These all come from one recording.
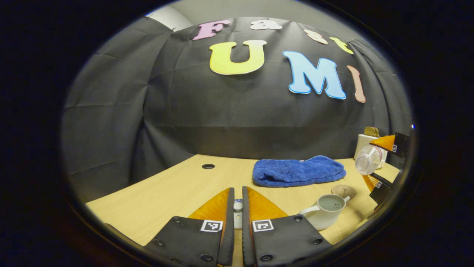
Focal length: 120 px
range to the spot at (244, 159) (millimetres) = 609
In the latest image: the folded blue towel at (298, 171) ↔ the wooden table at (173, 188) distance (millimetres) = 409
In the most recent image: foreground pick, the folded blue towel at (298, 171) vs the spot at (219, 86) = folded blue towel at (298, 171)
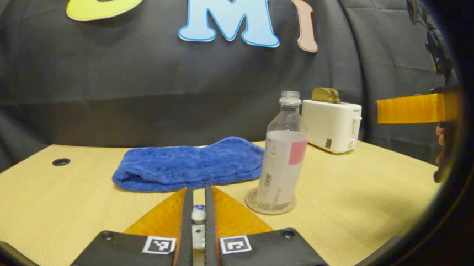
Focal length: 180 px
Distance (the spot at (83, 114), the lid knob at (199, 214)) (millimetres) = 578
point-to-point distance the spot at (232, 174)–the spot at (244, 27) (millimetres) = 555
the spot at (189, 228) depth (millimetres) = 77
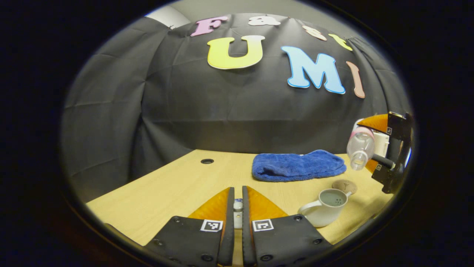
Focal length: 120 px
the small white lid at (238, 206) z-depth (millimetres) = 91
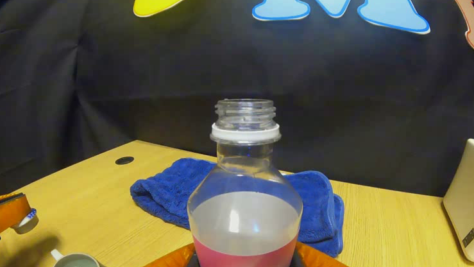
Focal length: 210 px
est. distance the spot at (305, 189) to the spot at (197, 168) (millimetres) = 191
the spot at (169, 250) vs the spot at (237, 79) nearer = spot at (169, 250)
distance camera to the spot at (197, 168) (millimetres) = 354
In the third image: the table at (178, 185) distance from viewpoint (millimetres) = 284
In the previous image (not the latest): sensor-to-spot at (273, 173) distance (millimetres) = 348
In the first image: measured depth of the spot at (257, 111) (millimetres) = 573
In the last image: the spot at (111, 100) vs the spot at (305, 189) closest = spot at (305, 189)
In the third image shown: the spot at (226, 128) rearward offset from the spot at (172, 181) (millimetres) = 305
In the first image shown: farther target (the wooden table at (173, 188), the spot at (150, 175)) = spot at (150, 175)
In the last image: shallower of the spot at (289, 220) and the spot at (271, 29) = spot at (289, 220)
